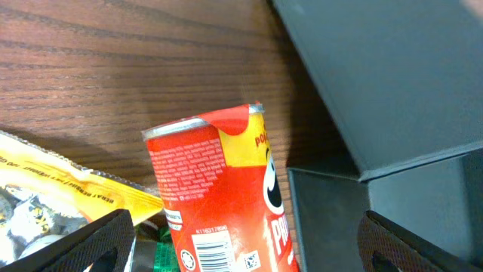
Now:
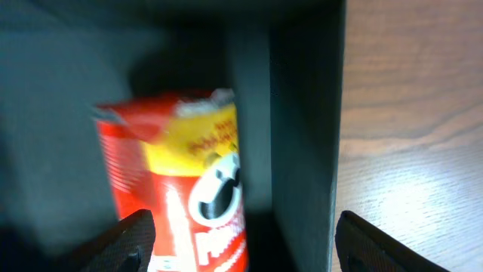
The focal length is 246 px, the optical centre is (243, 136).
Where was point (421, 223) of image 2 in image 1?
out of view
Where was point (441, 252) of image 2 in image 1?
out of view
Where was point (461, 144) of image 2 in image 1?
out of view
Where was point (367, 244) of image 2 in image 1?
on the gripper
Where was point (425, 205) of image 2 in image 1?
out of view
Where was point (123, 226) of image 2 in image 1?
on the gripper
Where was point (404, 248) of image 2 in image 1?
on the gripper
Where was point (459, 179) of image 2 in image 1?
out of view
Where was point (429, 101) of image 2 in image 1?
out of view
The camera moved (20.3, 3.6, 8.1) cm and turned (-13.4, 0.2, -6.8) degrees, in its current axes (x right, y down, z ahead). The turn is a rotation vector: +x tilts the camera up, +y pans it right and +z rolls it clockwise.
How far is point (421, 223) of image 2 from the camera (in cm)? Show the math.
Match in image 1: out of view, so can't triangulate
Estimated depth ≈ 26.9 cm
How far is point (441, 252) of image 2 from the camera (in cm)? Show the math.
Match in image 1: out of view, so can't triangulate
Estimated depth ≈ 29.4 cm
